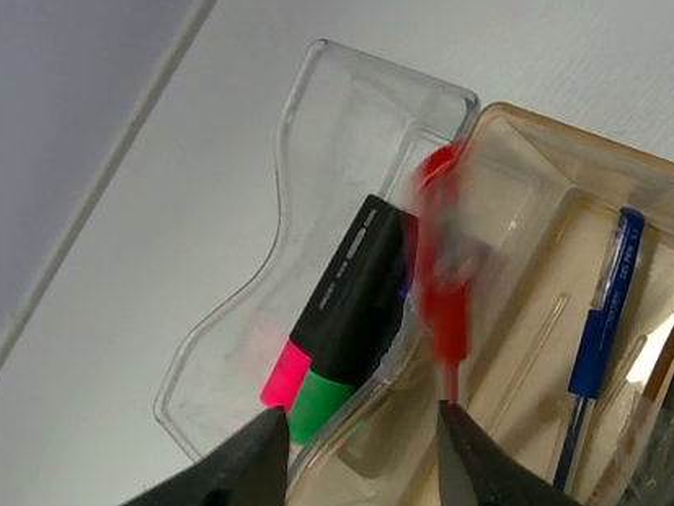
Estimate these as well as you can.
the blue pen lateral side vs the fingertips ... Right
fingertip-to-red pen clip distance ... 7.5 centimeters
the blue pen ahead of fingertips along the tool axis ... 7.3 centimeters
